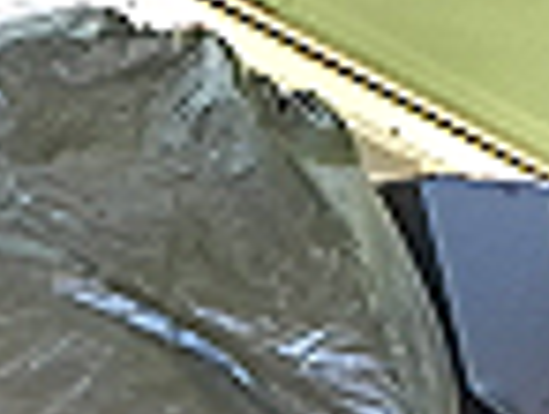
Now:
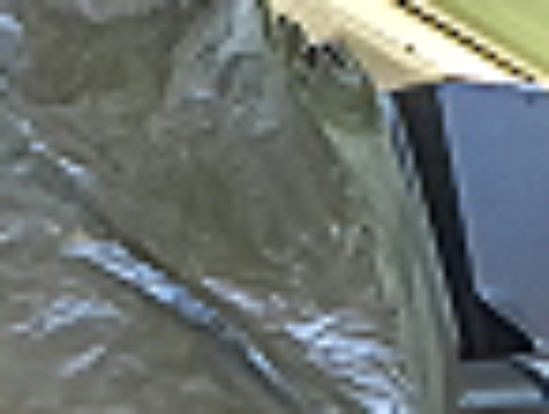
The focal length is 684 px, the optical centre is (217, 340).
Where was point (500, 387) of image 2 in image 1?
out of view
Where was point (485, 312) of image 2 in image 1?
[479, 409]
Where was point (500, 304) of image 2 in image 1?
[494, 403]
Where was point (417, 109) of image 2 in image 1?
[402, 203]
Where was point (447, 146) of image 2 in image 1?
[432, 239]
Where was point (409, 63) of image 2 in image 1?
[394, 147]
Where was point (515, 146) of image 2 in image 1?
[499, 239]
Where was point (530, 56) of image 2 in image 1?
[513, 139]
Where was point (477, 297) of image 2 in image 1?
[471, 394]
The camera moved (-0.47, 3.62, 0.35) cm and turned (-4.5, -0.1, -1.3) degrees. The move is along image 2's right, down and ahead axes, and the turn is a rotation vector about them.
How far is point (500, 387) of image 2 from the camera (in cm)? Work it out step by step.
In image 1: out of view, so can't triangulate
Depth ≈ 42.7 cm
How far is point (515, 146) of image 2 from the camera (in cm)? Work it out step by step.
In image 1: (499, 239)
Lens distortion: small
With the camera's turn undone = (499, 239) rotated by (4.5, 0.1, 1.3) degrees = (507, 190)
Parallax in y = 190 − 146 = 44 px
Pixels from centre = 190 − 340 = -150 px
Depth = (focal length × move down − pixels from centre × move ahead) / parallax = (684 × 3.62 − (-150) × 0.35) / 44 = (2476.08 − (-52.5)) / 44 = 2528.58 / 44 = 57.5 cm
